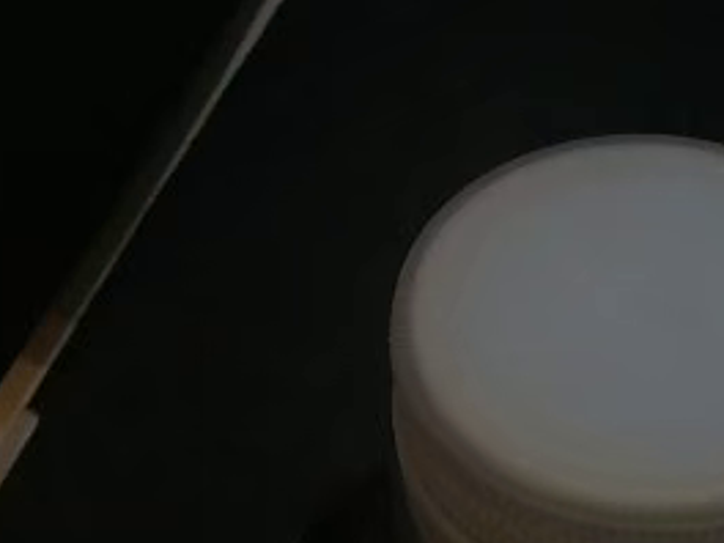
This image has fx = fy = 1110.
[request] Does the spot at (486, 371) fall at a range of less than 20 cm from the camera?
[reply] yes
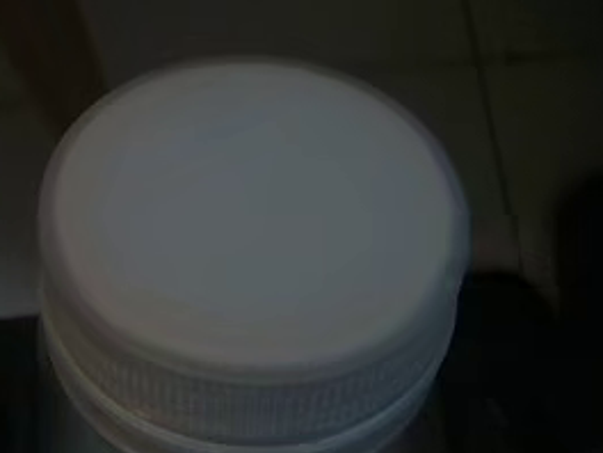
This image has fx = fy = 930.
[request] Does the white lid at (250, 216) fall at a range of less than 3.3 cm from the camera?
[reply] no
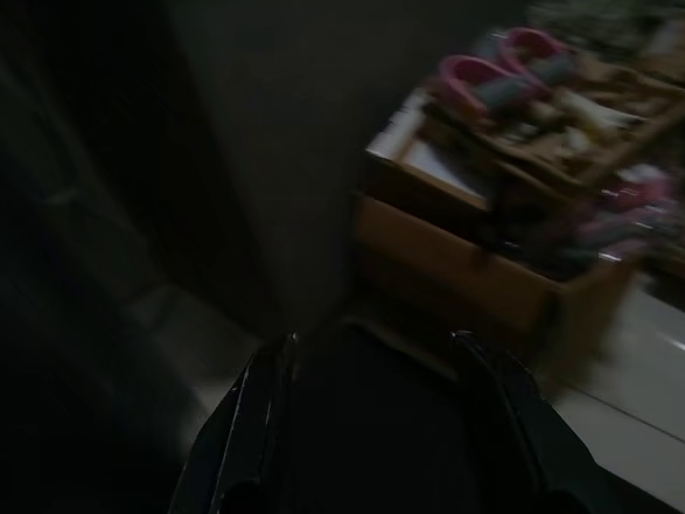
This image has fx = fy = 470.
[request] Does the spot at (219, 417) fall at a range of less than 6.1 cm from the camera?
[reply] no
